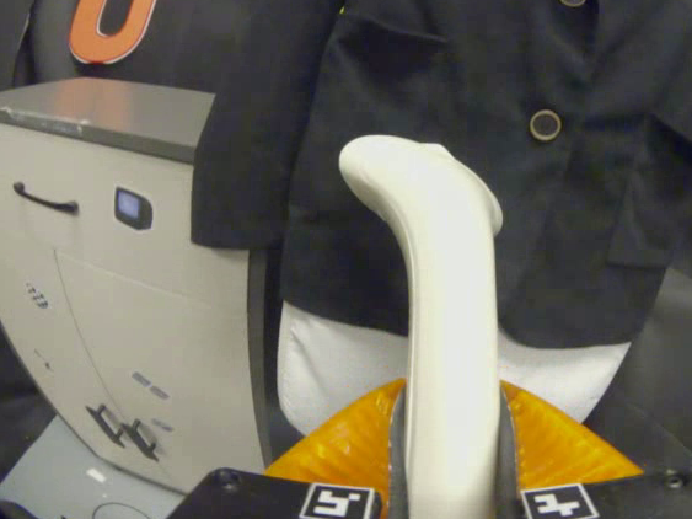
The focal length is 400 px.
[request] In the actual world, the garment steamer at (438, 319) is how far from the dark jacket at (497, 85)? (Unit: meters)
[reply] 0.204
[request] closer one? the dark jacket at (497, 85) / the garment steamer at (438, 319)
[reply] garment steamer
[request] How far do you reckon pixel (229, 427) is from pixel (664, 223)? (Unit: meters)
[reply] 0.570
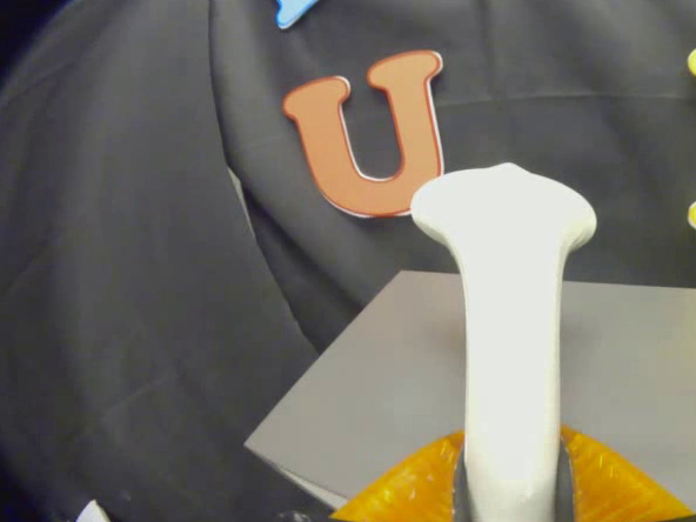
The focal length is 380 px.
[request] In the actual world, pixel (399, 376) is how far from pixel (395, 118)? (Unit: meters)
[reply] 0.417
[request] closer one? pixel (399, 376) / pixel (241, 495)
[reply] pixel (399, 376)
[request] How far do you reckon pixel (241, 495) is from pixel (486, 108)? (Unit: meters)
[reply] 0.983
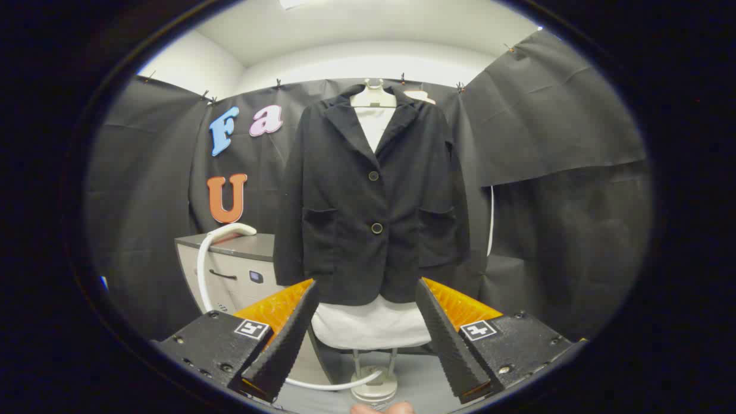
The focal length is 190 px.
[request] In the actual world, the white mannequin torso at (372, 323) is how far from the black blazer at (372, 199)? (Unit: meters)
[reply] 0.334
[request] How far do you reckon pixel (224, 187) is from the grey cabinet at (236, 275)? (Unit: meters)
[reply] 0.717
